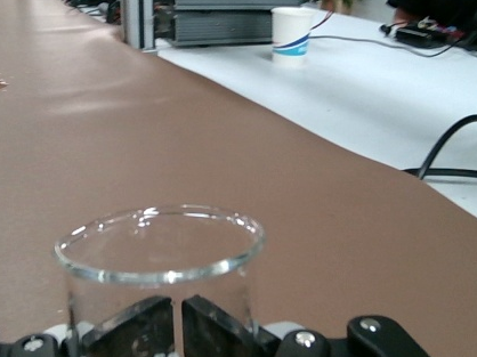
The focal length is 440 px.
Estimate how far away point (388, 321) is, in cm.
10.4
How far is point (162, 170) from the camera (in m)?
0.36
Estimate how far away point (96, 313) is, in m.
0.10
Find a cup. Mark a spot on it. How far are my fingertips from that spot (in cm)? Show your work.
Where the fingertips would meet: at (181, 295), depth ~ 16.4 cm
Cup: at (158, 276), depth ~ 9.5 cm
Ahead = object depth - fingertip depth = 9.5 - 16.4 = -6.9 cm
Right of the fingertips ~ 0.0 cm
Down from the fingertips ~ -2.9 cm
Total distance = sqrt(ahead**2 + right**2 + down**2) = sqrt((-6.9)**2 + 0.0**2 + (-2.9)**2) = 7.5 cm
